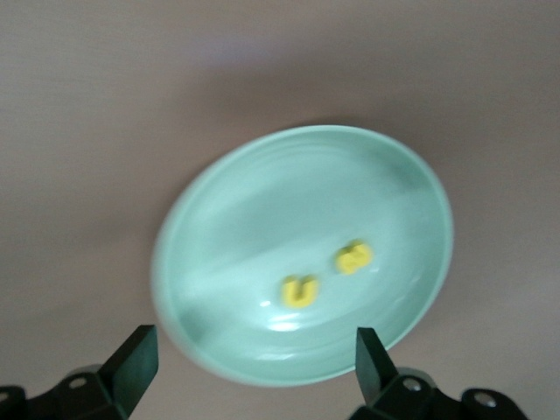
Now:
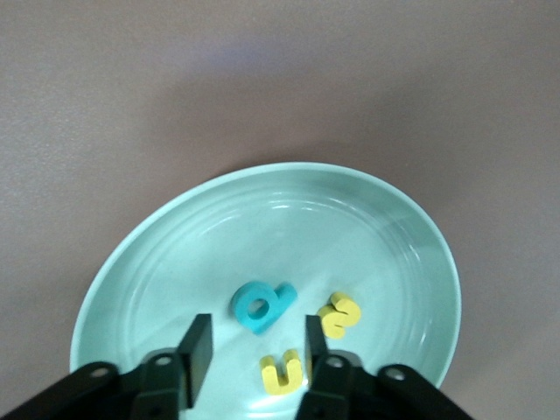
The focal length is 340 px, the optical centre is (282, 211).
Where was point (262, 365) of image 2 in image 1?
[284, 281]
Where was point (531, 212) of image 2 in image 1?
[514, 214]
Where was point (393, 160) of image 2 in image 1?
[425, 147]
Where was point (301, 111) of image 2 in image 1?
[370, 90]
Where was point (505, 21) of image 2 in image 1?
[540, 59]
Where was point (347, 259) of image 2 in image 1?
[371, 215]
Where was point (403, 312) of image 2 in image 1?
[400, 267]
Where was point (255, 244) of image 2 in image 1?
[308, 185]
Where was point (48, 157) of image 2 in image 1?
[175, 77]
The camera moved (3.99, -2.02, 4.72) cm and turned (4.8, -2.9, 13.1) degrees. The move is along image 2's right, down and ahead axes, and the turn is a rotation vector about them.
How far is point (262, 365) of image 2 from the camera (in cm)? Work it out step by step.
In image 1: (284, 281)
Lens distortion: small
Corrected for the turn = (284, 281) rotated by (-4.8, 2.9, -13.1) degrees = (321, 307)
Disparity in x = 321 - 262 = 59 px
Pixels from centre = 321 - 282 = 39 px
Depth = (focal length * move right - pixels from centre * move ahead) / disparity = (340 * 3.99 - 39 * 4.72) / 59 = (1356.6 - 184.08) / 59 = 1172.52 / 59 = 19.9 cm
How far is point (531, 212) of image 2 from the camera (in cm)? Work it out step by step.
In image 1: (514, 214)
Lens distortion: small
Corrected for the turn = (514, 214) rotated by (-4.8, 2.9, -13.1) degrees = (537, 186)
Disparity in y = 186 - 212 = -26 px
Pixels from centre = 186 - 211 = -25 px
Depth = (focal length * move down - pixels from centre * move ahead) / disparity = (340 * (-2.02) - (-25) * 4.72) / (-26) = (-686.8 - (-118)) / (-26) = -568.8 / (-26) = 21.9 cm
